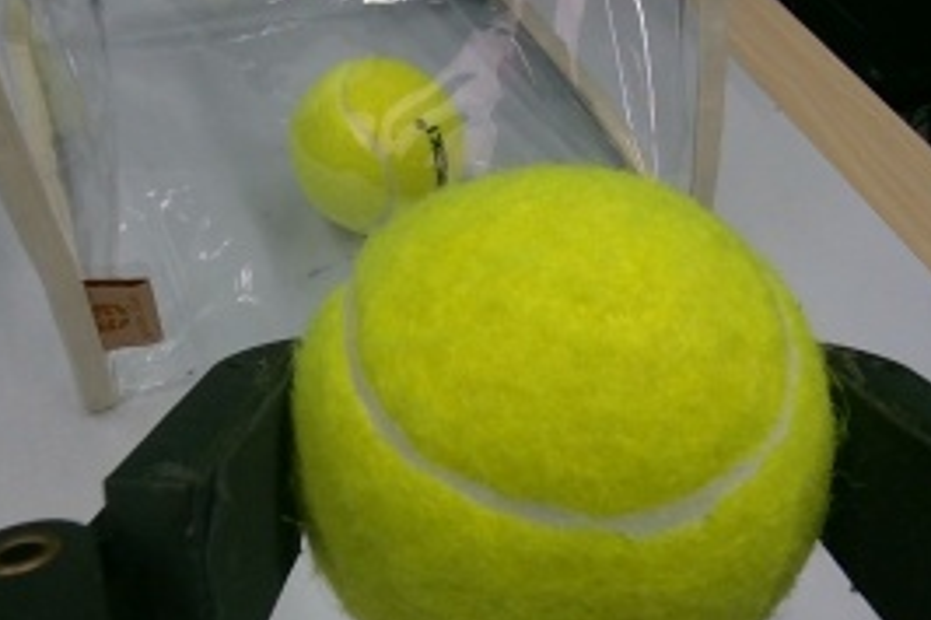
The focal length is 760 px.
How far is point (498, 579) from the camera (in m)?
0.057
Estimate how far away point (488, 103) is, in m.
0.370
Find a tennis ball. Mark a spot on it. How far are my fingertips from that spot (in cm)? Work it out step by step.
Where the fingertips would meet: at (548, 404), depth: about 11.2 cm
Tennis ball: at (565, 425), depth: about 5.5 cm
Forward = object depth - fingertip depth = 5.5 - 11.2 = -5.7 cm
Right of the fingertips: about -0.3 cm
Down from the fingertips: about -0.3 cm
Distance = sqrt(forward^2 + right^2 + down^2) = sqrt((-5.7)^2 + (-0.3)^2 + (-0.3)^2) = 5.7 cm
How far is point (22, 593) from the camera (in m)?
0.057
